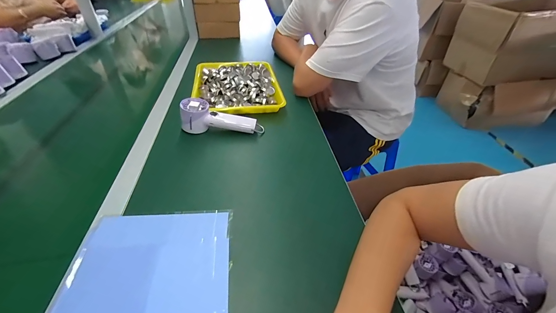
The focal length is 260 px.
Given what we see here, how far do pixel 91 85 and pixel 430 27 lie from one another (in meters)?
2.54

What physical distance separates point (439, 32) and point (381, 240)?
2.35 metres

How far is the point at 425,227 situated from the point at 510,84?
2119 mm

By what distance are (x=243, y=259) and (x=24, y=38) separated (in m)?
1.30

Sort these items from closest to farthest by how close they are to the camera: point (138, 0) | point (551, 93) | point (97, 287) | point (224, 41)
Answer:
1. point (97, 287)
2. point (224, 41)
3. point (551, 93)
4. point (138, 0)

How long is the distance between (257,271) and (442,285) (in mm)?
713

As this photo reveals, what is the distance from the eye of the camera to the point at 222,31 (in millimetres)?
1191

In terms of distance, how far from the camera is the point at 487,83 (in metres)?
1.79

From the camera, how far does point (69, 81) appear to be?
1637 mm

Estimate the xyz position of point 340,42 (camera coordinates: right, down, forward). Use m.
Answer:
(0.162, -0.296, 0.666)

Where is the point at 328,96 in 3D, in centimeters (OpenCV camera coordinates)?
(18.3, -21.7, 93.2)

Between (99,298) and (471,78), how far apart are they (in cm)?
242.3

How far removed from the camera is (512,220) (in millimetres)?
234

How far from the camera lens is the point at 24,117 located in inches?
74.70

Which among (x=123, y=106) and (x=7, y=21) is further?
(x=123, y=106)

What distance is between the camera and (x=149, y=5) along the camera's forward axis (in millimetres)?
2111

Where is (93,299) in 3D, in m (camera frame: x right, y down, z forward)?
(-0.241, 0.186, 0.332)

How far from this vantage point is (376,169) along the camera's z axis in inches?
50.72

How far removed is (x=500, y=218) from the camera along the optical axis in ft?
0.79

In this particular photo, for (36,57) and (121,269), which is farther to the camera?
(36,57)

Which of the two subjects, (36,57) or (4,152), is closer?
(36,57)

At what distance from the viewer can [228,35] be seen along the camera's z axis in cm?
120.9

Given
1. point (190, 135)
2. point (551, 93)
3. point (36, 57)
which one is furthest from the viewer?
point (551, 93)
